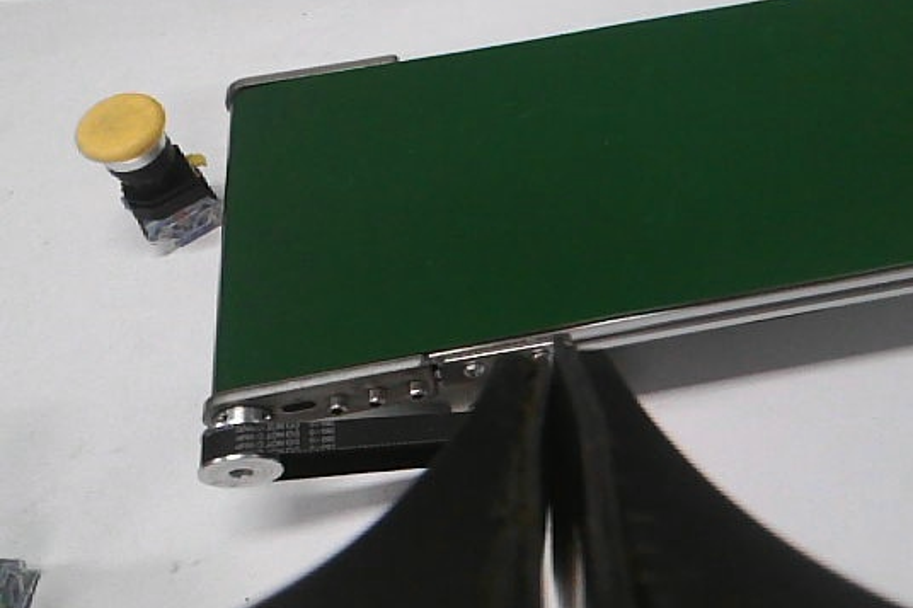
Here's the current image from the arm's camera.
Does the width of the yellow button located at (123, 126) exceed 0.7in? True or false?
true
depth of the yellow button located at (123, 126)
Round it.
~37cm
